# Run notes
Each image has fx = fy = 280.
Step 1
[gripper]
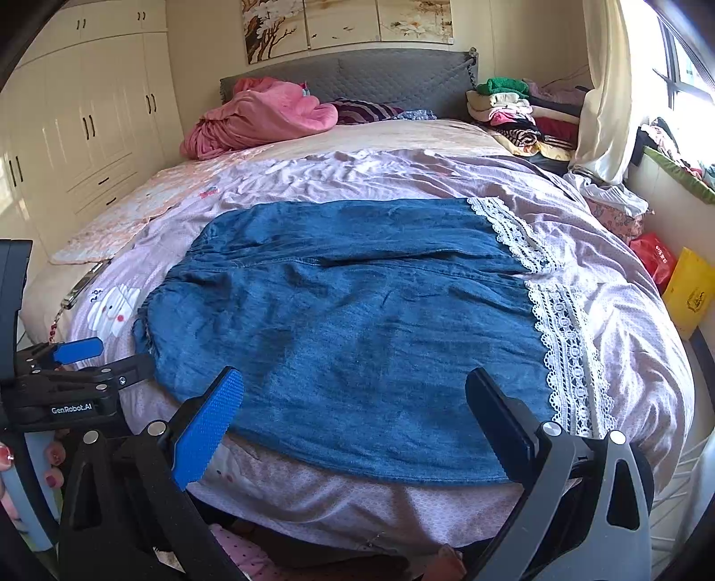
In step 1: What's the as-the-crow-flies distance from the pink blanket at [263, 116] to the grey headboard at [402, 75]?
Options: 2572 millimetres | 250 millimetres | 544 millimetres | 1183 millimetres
1183 millimetres

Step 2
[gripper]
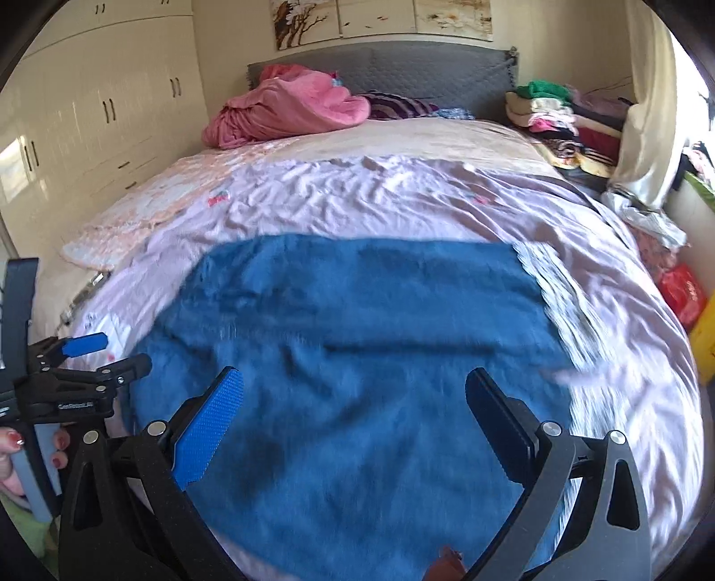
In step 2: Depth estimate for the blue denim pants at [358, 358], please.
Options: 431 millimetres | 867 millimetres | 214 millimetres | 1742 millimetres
214 millimetres

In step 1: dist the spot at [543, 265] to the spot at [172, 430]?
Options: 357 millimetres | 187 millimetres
357 millimetres

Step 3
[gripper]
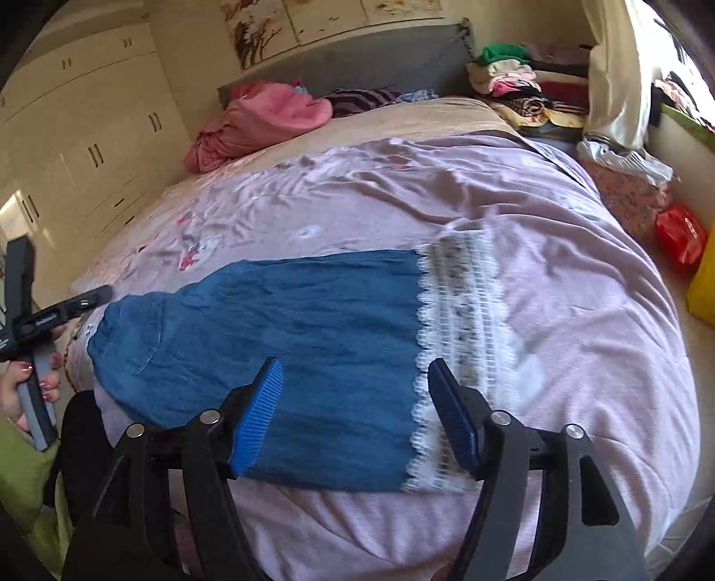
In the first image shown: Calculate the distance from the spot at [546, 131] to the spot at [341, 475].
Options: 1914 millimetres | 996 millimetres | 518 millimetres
1914 millimetres

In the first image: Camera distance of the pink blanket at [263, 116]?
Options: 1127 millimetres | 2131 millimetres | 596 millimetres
1127 millimetres

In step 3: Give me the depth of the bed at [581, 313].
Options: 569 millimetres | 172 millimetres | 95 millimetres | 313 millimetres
172 millimetres

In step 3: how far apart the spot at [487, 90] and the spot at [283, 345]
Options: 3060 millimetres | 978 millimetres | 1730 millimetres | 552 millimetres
1730 millimetres

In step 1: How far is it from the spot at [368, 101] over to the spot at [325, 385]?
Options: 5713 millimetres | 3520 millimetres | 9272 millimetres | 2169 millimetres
2169 millimetres

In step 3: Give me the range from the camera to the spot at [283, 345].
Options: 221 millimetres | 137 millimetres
221 millimetres

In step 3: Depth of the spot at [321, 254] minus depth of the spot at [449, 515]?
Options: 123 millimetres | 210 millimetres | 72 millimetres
210 millimetres

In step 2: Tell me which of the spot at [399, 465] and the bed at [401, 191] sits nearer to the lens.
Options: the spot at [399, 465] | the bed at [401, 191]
the spot at [399, 465]

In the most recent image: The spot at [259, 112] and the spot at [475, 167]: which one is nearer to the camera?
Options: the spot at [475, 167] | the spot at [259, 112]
the spot at [475, 167]

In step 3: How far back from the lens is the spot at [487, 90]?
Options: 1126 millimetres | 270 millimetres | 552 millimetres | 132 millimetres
1126 millimetres

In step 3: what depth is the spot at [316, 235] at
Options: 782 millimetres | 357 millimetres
357 millimetres

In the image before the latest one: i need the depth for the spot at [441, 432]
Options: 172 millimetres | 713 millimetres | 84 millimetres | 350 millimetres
172 millimetres

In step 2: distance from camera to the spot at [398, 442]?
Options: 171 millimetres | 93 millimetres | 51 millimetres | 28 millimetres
171 millimetres

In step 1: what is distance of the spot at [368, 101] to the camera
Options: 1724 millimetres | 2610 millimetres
1724 millimetres

